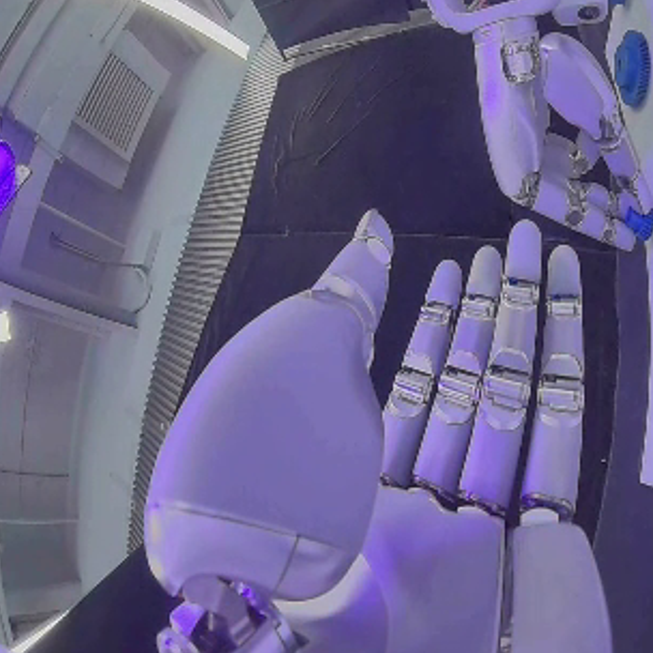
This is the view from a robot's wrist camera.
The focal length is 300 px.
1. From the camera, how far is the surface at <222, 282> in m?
1.12 meters
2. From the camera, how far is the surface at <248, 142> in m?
1.28 meters
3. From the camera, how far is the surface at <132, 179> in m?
1.69 meters
